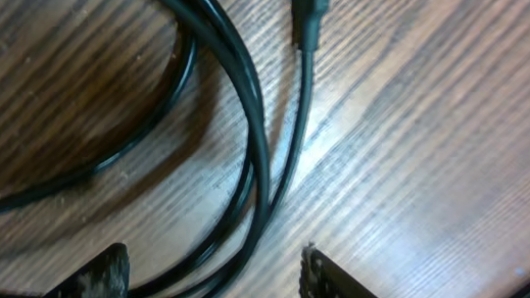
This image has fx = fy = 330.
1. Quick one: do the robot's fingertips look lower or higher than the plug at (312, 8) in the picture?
In the picture, the robot's fingertips appear lower than the plug at (312, 8).
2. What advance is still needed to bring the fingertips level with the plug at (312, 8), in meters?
0.031 meters forward.
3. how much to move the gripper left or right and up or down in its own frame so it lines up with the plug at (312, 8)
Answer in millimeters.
It's 28 millimeters to the right and 66 millimeters up.
